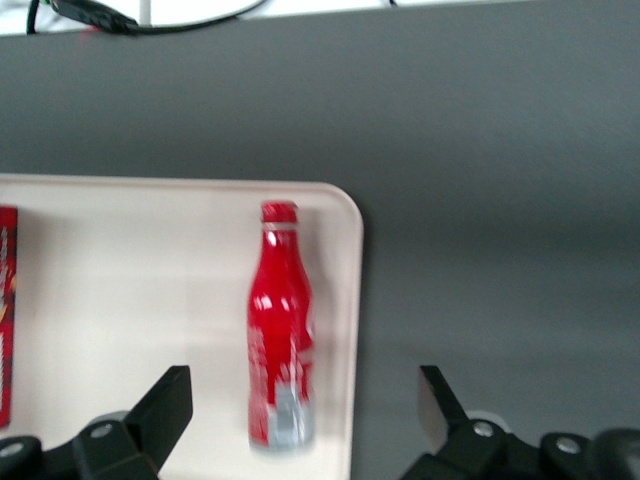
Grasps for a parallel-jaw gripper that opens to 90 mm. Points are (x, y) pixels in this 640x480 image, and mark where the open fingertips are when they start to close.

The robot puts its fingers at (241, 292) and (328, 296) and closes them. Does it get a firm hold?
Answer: Yes

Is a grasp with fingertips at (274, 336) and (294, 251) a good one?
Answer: No

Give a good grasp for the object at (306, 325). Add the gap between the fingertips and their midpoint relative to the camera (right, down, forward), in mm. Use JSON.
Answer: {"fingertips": [[241, 321], [327, 323]], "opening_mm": 72, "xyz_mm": [-33, 67, 316]}

